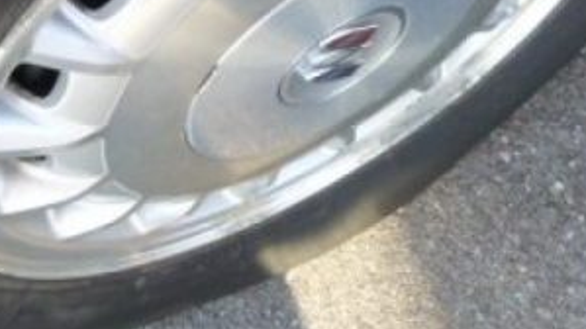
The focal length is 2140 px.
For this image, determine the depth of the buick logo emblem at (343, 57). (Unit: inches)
44.2 in.
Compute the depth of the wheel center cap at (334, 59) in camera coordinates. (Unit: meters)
1.118 m.
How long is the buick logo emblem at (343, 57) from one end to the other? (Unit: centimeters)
7.7 cm.
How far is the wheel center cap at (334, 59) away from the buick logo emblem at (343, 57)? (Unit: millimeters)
7 mm.
